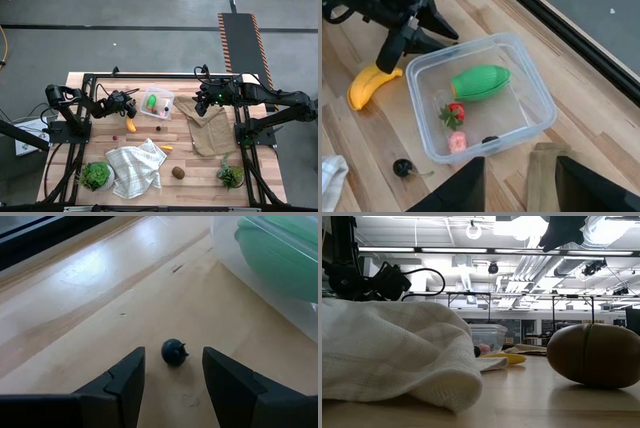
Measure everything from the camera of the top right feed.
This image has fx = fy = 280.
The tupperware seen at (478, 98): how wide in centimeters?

About 17.7 cm.

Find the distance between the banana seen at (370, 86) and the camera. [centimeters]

About 44.3 cm.

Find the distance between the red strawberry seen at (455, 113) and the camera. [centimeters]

About 39.5 cm.

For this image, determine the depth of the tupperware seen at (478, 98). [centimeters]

About 41.3 cm.

